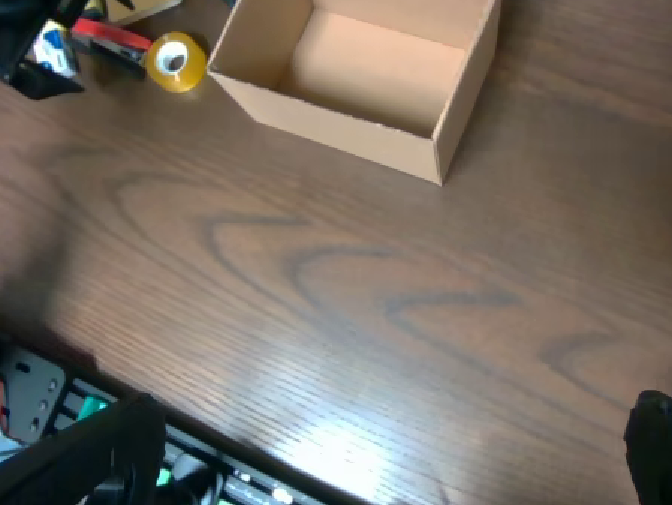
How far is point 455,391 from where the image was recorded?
1.291 feet

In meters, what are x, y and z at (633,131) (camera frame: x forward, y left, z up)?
(0.389, -0.255, 0.104)

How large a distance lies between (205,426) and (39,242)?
25.8 centimetres

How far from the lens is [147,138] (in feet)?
1.673

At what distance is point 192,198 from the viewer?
19.11 inches

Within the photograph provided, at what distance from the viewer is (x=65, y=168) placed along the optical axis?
20.81 inches

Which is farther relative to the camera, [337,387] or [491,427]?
[337,387]

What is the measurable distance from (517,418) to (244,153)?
1.122ft

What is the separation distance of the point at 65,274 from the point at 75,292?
0.023 meters

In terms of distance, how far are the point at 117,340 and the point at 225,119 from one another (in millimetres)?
236

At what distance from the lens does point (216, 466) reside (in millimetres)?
421

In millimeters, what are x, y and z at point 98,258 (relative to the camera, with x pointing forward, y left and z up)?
(501, 231, -6)

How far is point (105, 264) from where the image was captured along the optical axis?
498mm

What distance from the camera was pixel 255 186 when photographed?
18.53 inches

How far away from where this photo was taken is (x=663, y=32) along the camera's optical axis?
395 mm

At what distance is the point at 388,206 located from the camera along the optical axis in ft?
1.423

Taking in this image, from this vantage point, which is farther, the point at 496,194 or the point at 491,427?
the point at 496,194

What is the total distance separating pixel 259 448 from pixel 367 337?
134mm

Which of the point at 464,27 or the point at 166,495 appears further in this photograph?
the point at 464,27

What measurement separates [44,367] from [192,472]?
0.559 ft

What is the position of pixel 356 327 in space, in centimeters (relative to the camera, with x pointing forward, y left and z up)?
(42.4, -1.9, -6.5)

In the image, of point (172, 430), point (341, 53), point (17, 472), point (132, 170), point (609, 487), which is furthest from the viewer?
point (132, 170)

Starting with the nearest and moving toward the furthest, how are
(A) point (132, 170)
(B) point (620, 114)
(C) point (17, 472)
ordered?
(C) point (17, 472) → (B) point (620, 114) → (A) point (132, 170)
